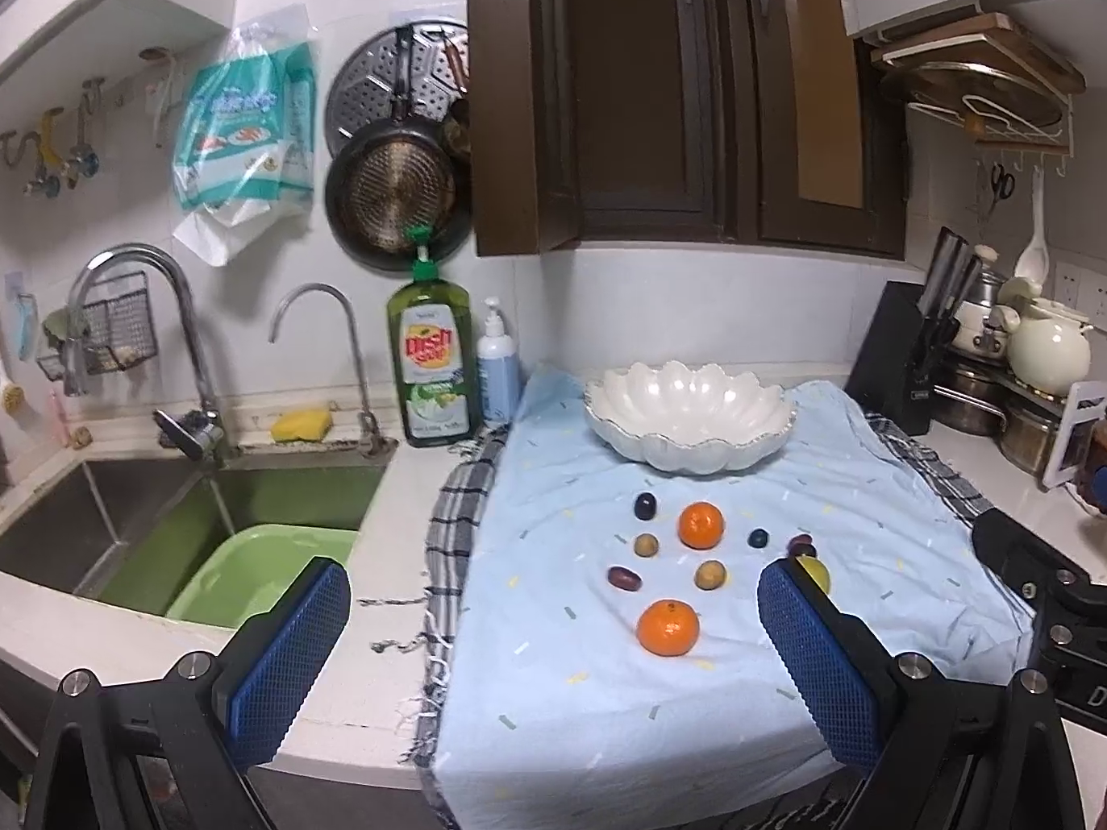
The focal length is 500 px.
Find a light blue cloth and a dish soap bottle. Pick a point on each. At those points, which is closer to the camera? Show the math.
Light blue cloth: at (570, 739), depth: about 27.3 cm
Dish soap bottle: at (431, 332), depth: about 60.9 cm
Depths: 27.3 < 60.9
Closer: light blue cloth
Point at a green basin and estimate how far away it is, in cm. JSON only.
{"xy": [257, 564], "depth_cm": 66.1}
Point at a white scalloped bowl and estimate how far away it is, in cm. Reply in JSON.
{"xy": [678, 419], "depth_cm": 70.8}
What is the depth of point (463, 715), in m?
0.290
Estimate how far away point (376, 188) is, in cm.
58.8
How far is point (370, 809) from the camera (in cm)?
26.7
